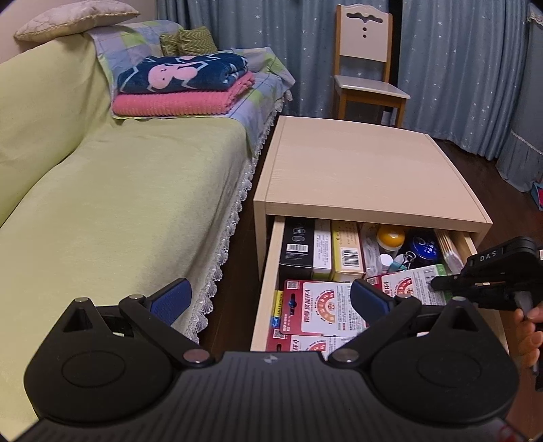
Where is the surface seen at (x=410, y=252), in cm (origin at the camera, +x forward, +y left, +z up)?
(37.3, -22.7, -5.2)

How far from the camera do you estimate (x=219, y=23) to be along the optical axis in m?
1.35

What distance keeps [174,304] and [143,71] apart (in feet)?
3.24

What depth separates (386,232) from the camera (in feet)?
1.25

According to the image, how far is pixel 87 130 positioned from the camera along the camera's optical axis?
0.76 m

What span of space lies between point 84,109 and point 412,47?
76.62 inches

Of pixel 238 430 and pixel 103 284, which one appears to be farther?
pixel 103 284

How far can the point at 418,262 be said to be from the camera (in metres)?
0.36

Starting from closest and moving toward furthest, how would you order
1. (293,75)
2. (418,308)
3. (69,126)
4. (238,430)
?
(238,430), (418,308), (69,126), (293,75)

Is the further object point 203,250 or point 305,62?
point 305,62

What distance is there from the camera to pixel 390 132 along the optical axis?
552mm

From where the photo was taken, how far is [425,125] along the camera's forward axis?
159.1cm

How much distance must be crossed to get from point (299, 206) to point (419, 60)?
1.77 m

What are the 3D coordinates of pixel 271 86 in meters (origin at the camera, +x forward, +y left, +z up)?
(1.262, 0.008, 0.737)

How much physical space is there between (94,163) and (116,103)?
387 millimetres

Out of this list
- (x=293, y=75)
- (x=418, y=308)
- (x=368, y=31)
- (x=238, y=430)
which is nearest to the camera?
(x=238, y=430)

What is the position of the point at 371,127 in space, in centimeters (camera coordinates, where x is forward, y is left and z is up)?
(56.7, -24.3, 23.1)

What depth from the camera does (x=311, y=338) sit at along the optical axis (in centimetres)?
28.0

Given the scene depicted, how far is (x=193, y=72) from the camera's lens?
0.74 meters

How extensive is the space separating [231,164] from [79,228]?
442 mm

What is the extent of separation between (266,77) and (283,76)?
0.577ft

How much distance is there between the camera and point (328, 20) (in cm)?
125.9

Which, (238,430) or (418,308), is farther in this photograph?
(418,308)
